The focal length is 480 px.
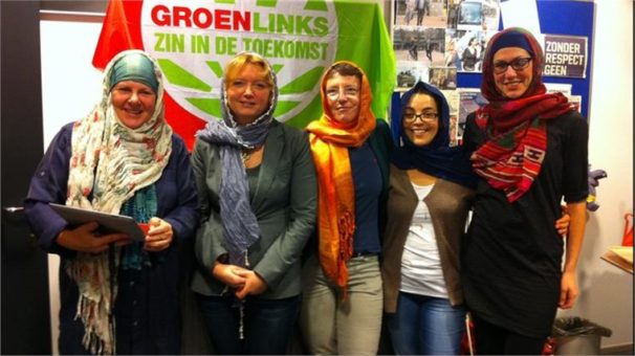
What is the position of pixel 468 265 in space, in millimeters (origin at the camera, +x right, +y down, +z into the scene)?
(485, 280, 1526)

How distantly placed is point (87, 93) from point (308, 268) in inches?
42.5

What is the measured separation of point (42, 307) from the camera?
5.57 ft

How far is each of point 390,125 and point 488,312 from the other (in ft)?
2.97

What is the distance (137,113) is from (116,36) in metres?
0.56

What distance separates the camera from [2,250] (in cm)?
157

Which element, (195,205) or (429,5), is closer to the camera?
(195,205)

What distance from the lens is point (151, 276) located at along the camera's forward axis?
1397mm

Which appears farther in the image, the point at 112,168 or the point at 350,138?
the point at 350,138

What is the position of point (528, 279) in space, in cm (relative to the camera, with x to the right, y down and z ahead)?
(63, 30, 142)

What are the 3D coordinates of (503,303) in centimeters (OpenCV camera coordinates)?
(56, 38, 144)

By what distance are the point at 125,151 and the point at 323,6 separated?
3.32ft

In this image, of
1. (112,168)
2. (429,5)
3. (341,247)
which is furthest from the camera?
(429,5)

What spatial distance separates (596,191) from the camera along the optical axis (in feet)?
8.13

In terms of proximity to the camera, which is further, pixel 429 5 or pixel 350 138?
pixel 429 5

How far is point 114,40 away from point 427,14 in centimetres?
128

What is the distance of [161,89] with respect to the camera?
1419 millimetres

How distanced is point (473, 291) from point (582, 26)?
151 cm

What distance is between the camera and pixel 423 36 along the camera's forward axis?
6.82 feet

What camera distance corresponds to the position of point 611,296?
2.58 metres

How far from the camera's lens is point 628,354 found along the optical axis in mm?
2658

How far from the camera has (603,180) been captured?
2469mm

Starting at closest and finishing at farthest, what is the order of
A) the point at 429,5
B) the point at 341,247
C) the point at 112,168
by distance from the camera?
the point at 112,168 → the point at 341,247 → the point at 429,5
